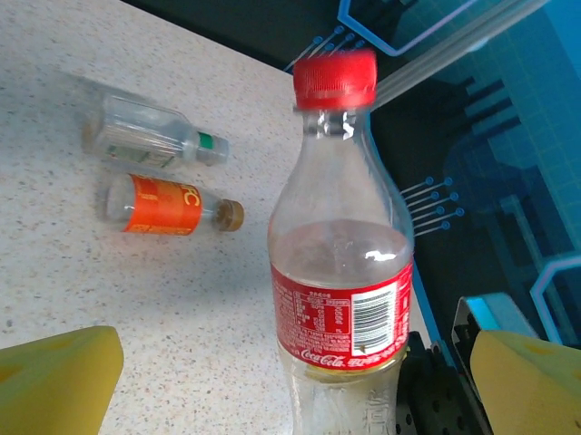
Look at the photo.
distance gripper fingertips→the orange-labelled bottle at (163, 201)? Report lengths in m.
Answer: 0.291 m
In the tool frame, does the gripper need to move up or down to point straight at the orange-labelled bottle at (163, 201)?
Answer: down
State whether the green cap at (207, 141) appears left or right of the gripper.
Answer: left
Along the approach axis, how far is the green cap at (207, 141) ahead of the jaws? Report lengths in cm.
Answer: 35.6 cm
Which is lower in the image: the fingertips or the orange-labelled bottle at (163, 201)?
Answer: the fingertips
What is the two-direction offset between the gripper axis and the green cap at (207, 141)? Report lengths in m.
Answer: left: 0.109 m; down: 0.041 m
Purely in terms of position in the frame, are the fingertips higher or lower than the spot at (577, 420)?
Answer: higher
